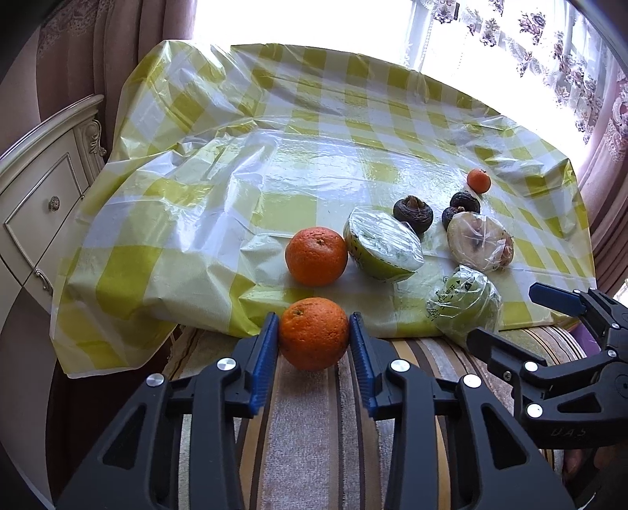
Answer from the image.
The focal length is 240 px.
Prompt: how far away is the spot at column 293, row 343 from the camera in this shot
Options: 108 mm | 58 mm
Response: 108 mm

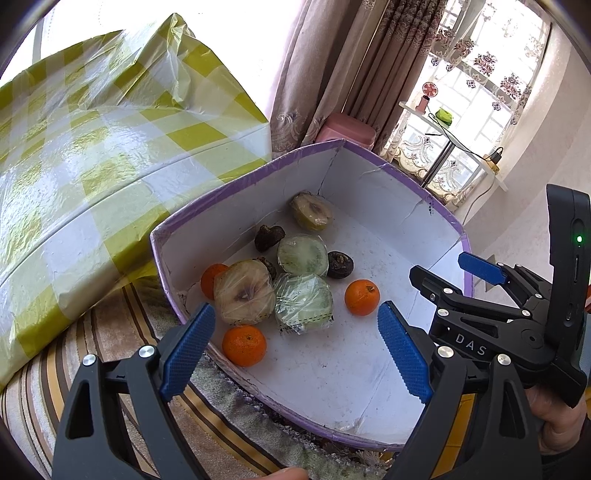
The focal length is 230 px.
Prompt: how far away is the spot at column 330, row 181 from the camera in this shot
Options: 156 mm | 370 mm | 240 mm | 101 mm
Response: 370 mm

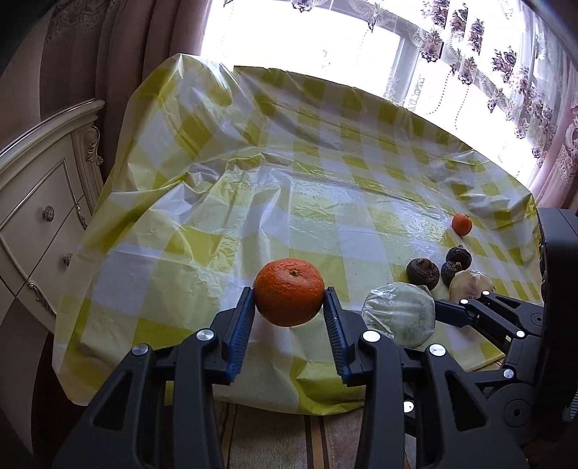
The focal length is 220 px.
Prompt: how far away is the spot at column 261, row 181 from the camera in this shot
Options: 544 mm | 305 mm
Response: 305 mm

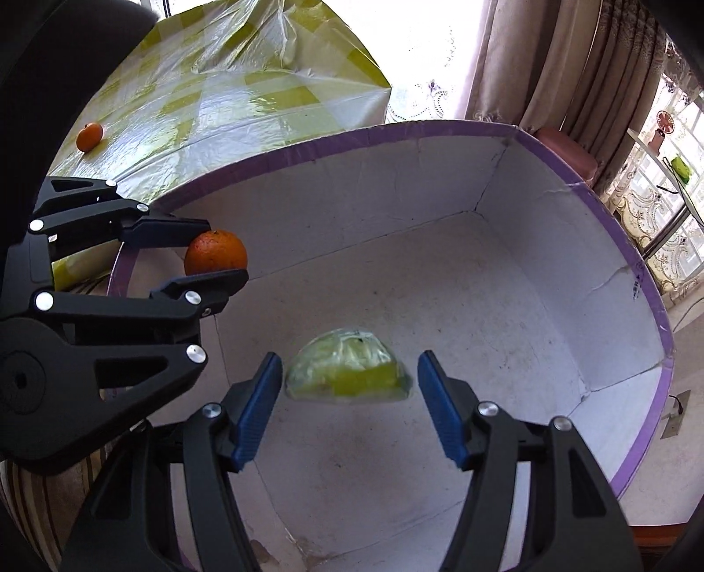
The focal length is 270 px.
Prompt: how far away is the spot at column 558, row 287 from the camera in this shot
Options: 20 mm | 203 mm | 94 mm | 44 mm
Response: 203 mm

